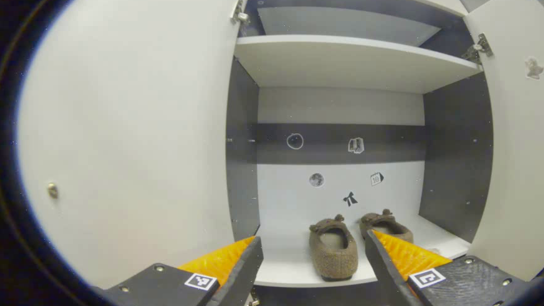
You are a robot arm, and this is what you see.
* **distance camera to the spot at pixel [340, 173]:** 19.5 inches
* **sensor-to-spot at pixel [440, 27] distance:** 8.7 inches
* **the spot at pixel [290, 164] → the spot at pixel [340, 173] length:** 5.4 inches
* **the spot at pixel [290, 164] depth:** 20.6 inches
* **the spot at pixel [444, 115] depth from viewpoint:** 14.3 inches
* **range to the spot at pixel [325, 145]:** 19.8 inches
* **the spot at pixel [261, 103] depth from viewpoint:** 20.8 inches
